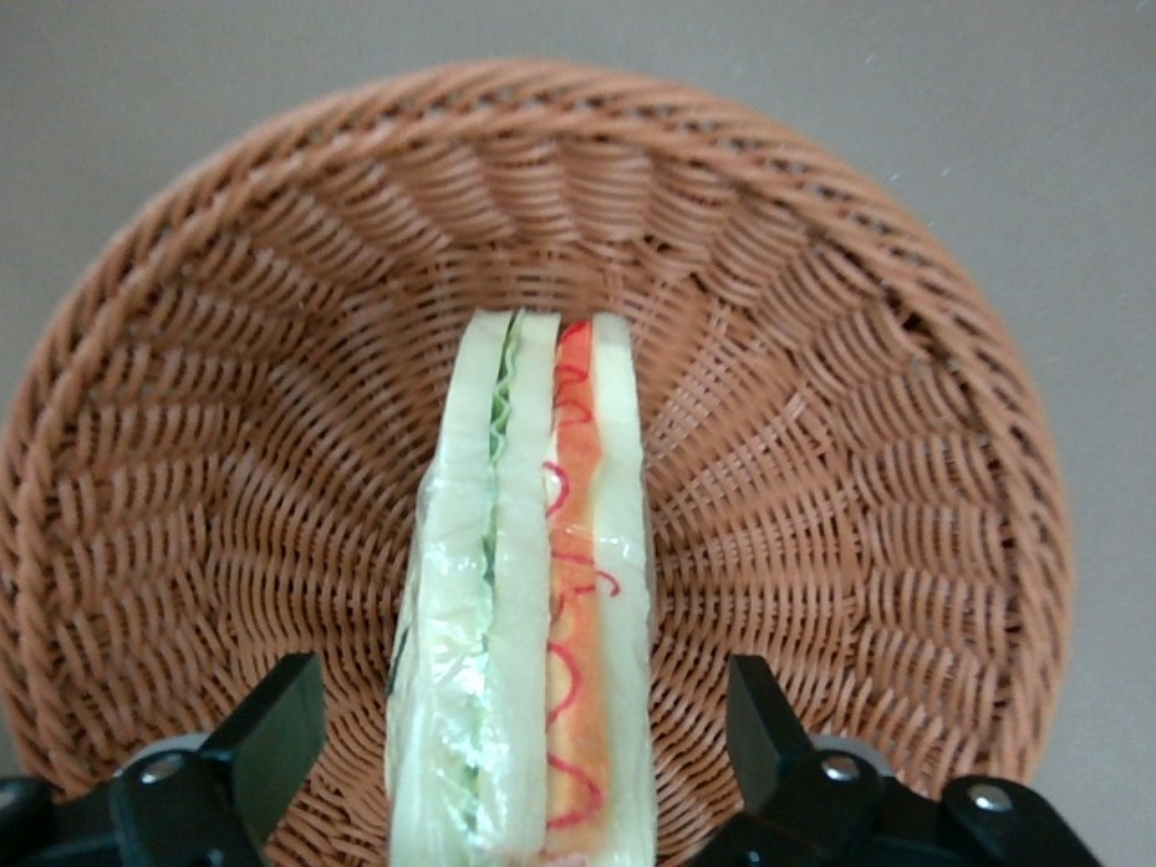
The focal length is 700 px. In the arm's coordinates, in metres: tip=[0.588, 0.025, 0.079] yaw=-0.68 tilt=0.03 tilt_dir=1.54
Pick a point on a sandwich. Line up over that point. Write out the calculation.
Sandwich: at (524, 596)
Where the gripper would land: (531, 667)
Offset right in the picture ~ 0.000 m
Offset up in the picture ~ 0.023 m
Picture right, in the arm's axes = (cos(yaw), sin(yaw)) = (cos(-0.68), sin(-0.68)) = (0.778, -0.629)
Picture up, in the arm's axes = (-sin(yaw), cos(yaw)) = (0.629, 0.778)
Move = offset right * picture right + offset up * picture up = 0.000 * (0.778, -0.629) + 0.023 * (0.629, 0.778) = (0.014, 0.018) m
New position = tip + move = (0.588, 0.025) + (0.014, 0.018) = (0.602, 0.043) m
Length of the move = sqrt(0.014**2 + 0.018**2) = 0.023 m
Lined up already (within 0.02 m)? 0.023 >= 0.02, so no
